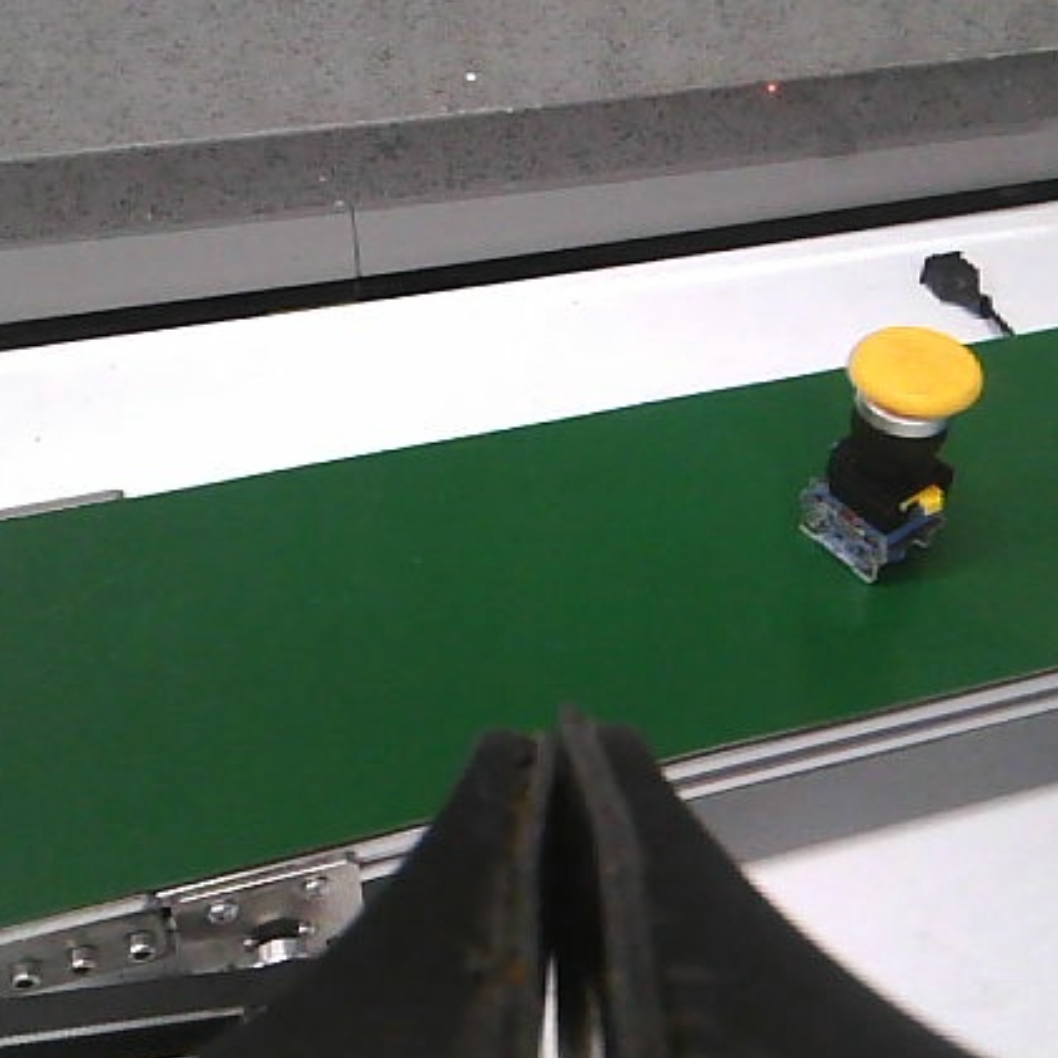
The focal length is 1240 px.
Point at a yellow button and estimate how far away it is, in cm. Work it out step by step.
Pixel: (910, 370)
Endpoints: (850, 373), (981, 373)
Apparent size = 981 - 850 = 131 px
Physical size: about 3.6 cm
Depth = focal length * physical size / apparent size = 1240 * 3.6 / 131 = 34.1 cm
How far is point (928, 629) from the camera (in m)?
0.39
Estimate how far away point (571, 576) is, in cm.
40.3
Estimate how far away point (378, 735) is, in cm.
35.9
